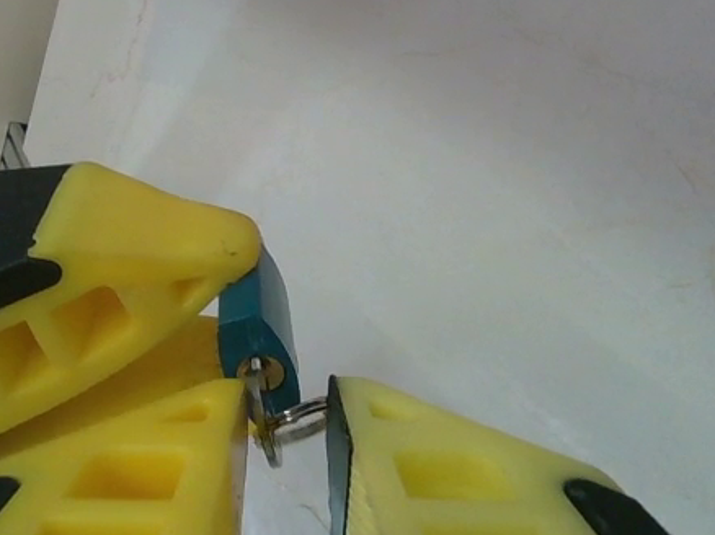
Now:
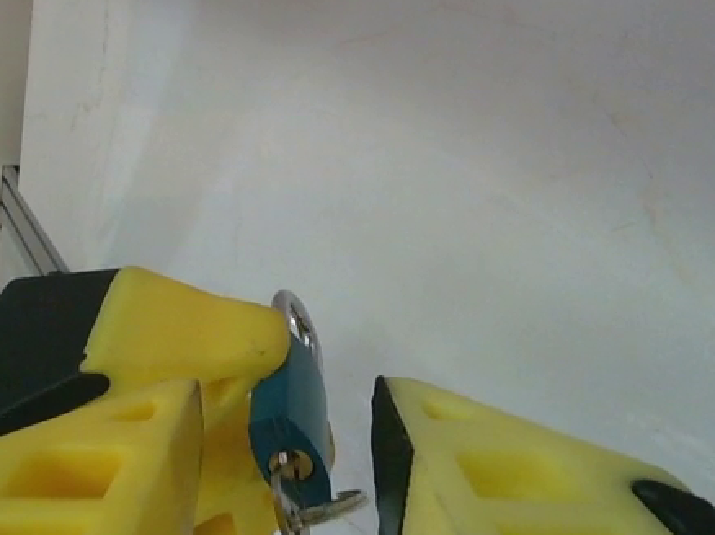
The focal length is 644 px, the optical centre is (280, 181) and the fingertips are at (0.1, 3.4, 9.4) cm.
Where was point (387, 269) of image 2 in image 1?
[416, 287]
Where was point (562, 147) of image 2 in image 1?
[624, 195]
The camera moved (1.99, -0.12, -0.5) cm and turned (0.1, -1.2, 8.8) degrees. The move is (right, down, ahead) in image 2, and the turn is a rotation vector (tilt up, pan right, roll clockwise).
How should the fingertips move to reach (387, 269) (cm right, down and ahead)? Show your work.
Same point in image 1: (416, 287)
Lens distortion: small
Corrected for the turn = (416, 287) rotated by (-0.1, 1.2, -8.8) degrees = (445, 265)
Parallax in x = 445 - 387 = 58 px
Pixels from centre = 445 - 280 = 165 px
Depth = (focal length · move right - pixels from centre · move ahead) / parallax = (644 · 1.99 - 165 · (-0.5)) / 58 = (1281.56 - (-82.5)) / 58 = 1364.06 / 58 = 23.5 cm
Right of the camera = (x - centre x) · depth / focal length = (387 - 280) · 23.5 / 644 = 3.9 cm
Down from the camera = (y - centre y) · depth / focal length = (269 - 181) · 23.5 / 644 = 3.2 cm
Offset = (right, down, depth) - fingertips = (3.9, 3.2, 23.5) - (0.1, 3.4, 9.4) = (3.8, -0.2, 14.1) cm
Between the fingers? no
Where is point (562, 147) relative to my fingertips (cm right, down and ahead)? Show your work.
Same point in image 1: (624, 195)
Lens distortion: small
Corrected for the turn = (624, 195) rotated by (-0.1, 1.2, -8.8) degrees = (640, 142)
Parallax in x = 640 - 562 = 78 px
Pixels from centre = 640 - 280 = 360 px
Depth = (focal length · move right - pixels from centre · move ahead) / parallax = (644 · 1.99 - 360 · (-0.5)) / 78 = (1281.56 - (-180)) / 78 = 1461.56 / 78 = 18.7 cm
Right of the camera = (x - centre x) · depth / focal length = (562 - 280) · 18.7 / 644 = 8.2 cm
Down from the camera = (y - centre y) · depth / focal length = (147 - 181) · 18.7 / 644 = -1.0 cm
Offset = (right, down, depth) - fingertips = (8.2, -1.0, 18.7) - (0.1, 3.4, 9.4) = (8.1, -4.4, 9.3) cm
Between the fingers? no
